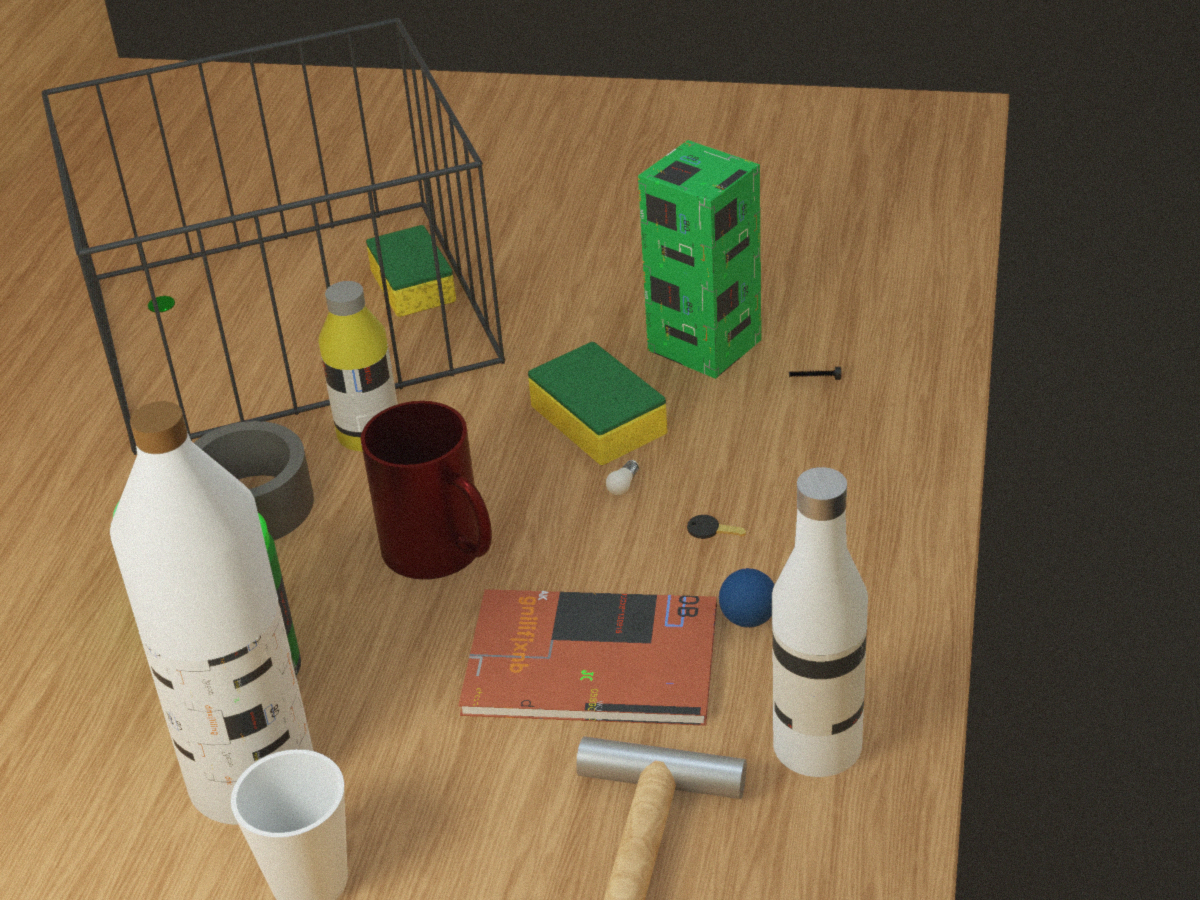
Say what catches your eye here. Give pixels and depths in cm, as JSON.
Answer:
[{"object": "bottle", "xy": [354, 362], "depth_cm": 149.2}]

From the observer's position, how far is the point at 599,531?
4.771 feet

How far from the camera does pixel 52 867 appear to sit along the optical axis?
1.230 m

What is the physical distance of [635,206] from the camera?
1.819m

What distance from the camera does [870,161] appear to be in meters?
1.857

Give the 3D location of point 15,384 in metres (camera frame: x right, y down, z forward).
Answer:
(-0.515, -0.058, 1.653)

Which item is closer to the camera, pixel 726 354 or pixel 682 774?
pixel 682 774

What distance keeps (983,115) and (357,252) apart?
653 mm

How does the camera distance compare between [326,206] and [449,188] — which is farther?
[326,206]

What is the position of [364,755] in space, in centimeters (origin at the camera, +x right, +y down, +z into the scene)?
(-16.2, 21.0, 129.0)

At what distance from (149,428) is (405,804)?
0.331 meters

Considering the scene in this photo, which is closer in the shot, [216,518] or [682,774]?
[216,518]

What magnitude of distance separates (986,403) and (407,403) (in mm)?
483

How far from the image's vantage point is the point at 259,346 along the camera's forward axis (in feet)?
5.497

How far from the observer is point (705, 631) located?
134.7cm

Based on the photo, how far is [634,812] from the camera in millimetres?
1206

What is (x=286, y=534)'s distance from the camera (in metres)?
1.474

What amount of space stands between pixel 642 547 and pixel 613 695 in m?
0.165
